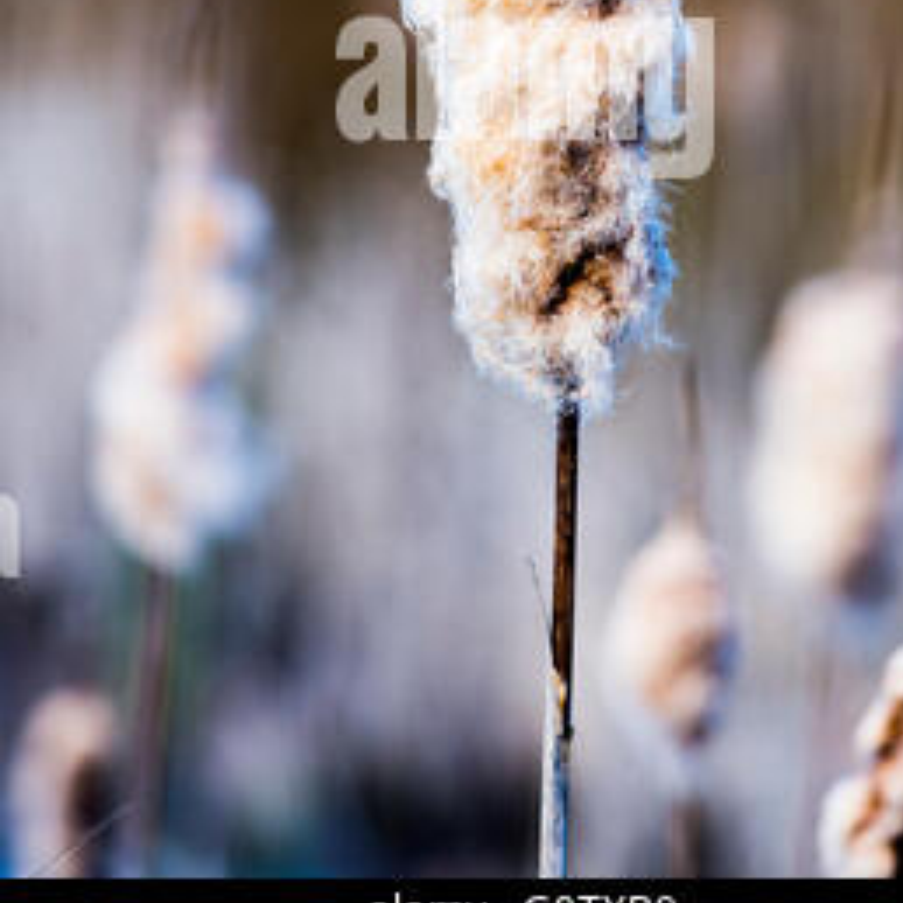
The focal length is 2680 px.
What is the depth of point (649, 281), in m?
0.654
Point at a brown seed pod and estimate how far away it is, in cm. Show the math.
Location: (670, 638)
Edge pixels: (670, 761), (673, 516)
Apparent size = sqrt((673 - 670)^2 + (761 - 516)^2) = 245 px
Real size: about 7.7 cm
Distance from the camera = focal length * real size / apparent size = 2680 * 7.7 / 245 = 84.2 cm
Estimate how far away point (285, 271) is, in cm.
99.0
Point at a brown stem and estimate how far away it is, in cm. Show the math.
Location: (561, 652)
Edge pixels: (551, 876), (568, 404)
Apparent size = sqrt((568 - 551)^2 + (876 - 404)^2) = 472 px
Real size: about 12.1 cm
Distance from the camera = focal length * real size / apparent size = 2680 * 12.1 / 472 = 68.7 cm
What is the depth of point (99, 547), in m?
0.981
